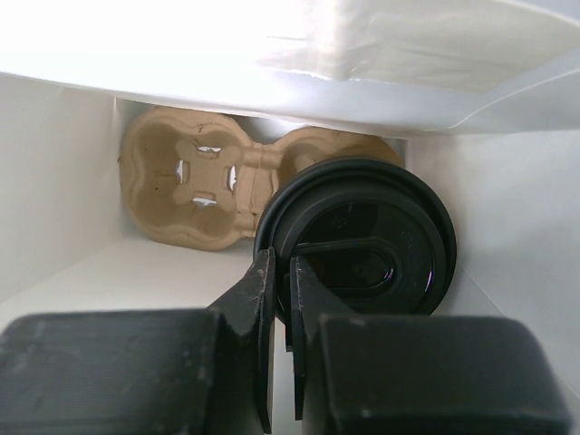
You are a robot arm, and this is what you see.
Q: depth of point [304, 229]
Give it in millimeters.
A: 139
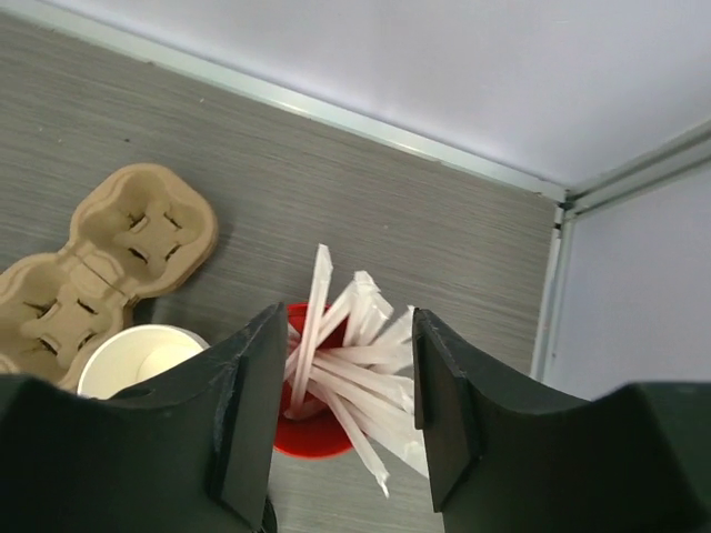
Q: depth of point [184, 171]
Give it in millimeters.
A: 454
